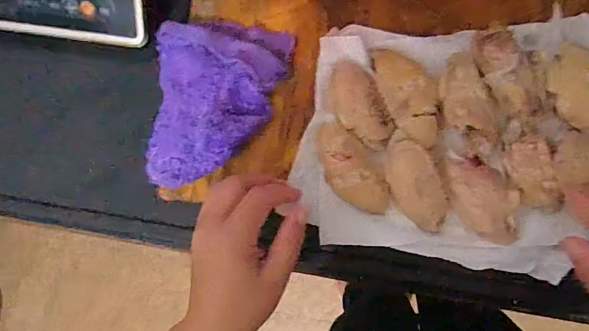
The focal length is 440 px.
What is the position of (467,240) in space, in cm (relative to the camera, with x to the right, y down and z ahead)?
(13.3, 5.7, 33.8)

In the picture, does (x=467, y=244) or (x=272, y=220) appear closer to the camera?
(x=272, y=220)

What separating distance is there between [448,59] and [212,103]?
190 millimetres

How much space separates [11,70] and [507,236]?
1.968ft

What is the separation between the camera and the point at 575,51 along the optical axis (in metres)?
0.327

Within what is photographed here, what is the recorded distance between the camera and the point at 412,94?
34.3cm

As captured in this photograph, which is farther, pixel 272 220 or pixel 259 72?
pixel 259 72

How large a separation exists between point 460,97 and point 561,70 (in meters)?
0.075

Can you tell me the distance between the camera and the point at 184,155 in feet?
1.209

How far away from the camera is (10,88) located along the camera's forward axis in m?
0.573

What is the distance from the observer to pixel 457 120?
0.336 meters

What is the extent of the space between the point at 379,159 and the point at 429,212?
0.055 meters

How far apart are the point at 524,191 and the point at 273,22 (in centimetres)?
24.1

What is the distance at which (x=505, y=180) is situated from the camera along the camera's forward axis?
0.336 metres

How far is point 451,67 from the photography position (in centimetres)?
34.2

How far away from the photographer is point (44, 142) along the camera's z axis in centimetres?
60.5

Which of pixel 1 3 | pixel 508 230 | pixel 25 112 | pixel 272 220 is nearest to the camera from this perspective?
pixel 272 220

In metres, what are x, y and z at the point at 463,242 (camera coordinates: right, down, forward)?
(0.129, 0.059, 0.337)

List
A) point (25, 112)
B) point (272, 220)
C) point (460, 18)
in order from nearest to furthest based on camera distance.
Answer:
point (272, 220)
point (460, 18)
point (25, 112)

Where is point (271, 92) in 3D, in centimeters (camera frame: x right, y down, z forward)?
(-1.9, -6.1, 37.0)

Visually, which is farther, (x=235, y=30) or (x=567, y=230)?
(x=235, y=30)

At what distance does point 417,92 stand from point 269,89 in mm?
118

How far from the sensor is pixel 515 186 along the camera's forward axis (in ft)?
1.098
